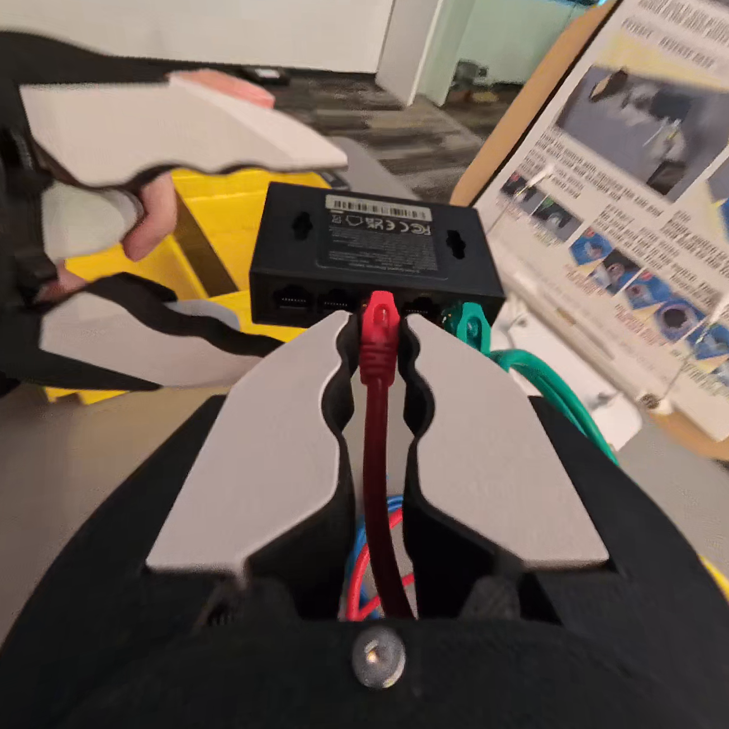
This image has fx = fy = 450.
(1) the spot at pixel (258, 544) further than 14 centimetres from cam
Solution: no
(2) Say the depth of the spot at pixel (356, 94).
Solution: about 307.0 centimetres
(3) How far does the camera sit from the spot at pixel (88, 89)?
Solution: about 12.7 centimetres
(4) Say the depth of the spot at pixel (350, 47).
Solution: about 306.2 centimetres
(5) Would you say the spot at pixel (368, 294) lies more than 7 centimetres from where the camera is?
Solution: yes
(6) Less than 30 centimetres between the lens and the spot at pixel (35, 364)?
Solution: yes
